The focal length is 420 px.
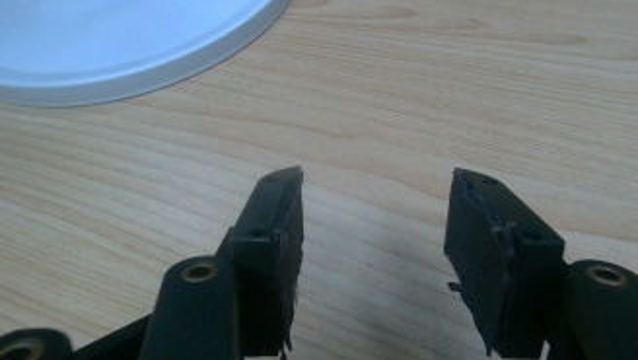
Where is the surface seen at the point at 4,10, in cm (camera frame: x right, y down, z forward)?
(-17.8, -9.6, 24.5)

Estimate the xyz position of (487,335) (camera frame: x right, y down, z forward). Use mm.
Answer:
(31, 29, 77)

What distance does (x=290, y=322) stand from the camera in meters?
0.083

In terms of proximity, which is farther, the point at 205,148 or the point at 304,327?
the point at 205,148

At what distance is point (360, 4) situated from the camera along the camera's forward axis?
0.235m

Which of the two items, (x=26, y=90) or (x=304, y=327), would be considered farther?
(x=26, y=90)

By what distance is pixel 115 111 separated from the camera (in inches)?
7.87

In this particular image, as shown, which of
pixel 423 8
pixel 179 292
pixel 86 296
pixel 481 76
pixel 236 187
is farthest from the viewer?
pixel 423 8

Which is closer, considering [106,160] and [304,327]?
[304,327]

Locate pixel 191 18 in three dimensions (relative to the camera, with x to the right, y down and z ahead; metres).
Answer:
(-0.066, -0.084, 0.222)

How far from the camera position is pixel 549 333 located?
7.1cm

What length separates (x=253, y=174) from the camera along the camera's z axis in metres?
0.170

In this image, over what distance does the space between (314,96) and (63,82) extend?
11.6 centimetres

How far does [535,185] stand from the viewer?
0.155 meters

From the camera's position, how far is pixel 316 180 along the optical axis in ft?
0.544

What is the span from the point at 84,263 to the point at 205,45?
112 millimetres

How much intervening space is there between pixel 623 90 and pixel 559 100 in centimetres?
2.9

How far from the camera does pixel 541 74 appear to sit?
7.49 inches

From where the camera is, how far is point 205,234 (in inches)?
6.14

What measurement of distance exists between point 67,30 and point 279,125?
13.6 cm

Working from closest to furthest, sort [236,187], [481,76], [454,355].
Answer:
[454,355] < [236,187] < [481,76]

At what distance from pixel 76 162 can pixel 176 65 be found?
0.062 metres

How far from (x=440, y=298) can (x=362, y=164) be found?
60mm
